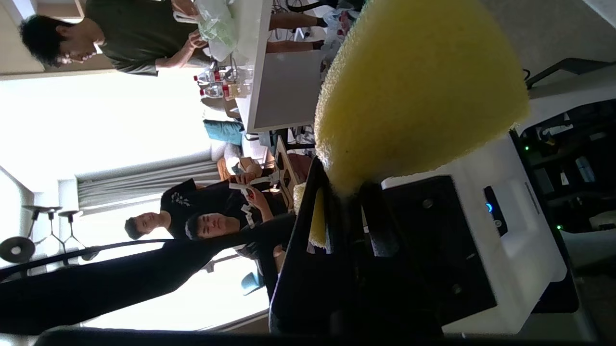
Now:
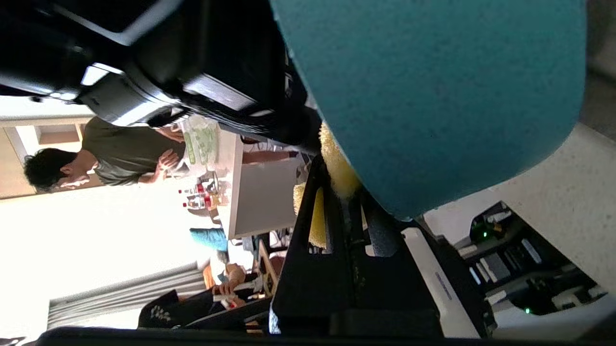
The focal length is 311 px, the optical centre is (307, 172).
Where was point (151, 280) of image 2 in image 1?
[168, 167]
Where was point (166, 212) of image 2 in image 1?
[179, 101]
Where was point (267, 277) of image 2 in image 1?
[284, 173]
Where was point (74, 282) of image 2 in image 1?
[96, 163]
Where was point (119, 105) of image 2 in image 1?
out of view
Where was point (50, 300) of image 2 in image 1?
[77, 177]
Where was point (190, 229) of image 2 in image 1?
[204, 121]
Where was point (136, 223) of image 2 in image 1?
[149, 110]
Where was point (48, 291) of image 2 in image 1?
[74, 170]
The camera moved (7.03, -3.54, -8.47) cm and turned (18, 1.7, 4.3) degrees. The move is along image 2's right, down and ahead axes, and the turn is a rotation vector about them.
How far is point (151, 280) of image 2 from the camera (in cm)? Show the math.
Same point in image 1: (168, 167)
Lens distortion: small
Corrected for the turn = (168, 167) rotated by (-18, -1.7, -4.3) degrees = (153, 280)
Disparity in x = 153 − 151 = 2 px, too small to triangulate
Depth by eye ≈ 378.5 cm
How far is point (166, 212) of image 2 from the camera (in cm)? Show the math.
Same point in image 1: (179, 101)
Lens distortion: small
Corrected for the turn = (179, 101) rotated by (-18, -1.7, -4.3) degrees = (169, 210)
Disparity in x = 169 − 166 = 3 px, too small to triangulate
Depth by eye ≈ 352.0 cm
